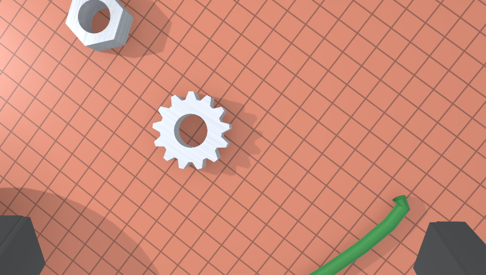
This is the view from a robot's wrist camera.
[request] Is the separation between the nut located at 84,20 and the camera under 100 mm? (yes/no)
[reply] no
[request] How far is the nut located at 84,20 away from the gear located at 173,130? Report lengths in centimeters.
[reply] 7.1
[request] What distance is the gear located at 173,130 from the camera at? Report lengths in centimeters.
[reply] 18.0
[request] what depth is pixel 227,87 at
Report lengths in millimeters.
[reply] 187
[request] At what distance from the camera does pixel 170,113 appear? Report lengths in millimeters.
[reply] 180
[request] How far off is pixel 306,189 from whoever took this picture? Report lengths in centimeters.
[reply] 18.5
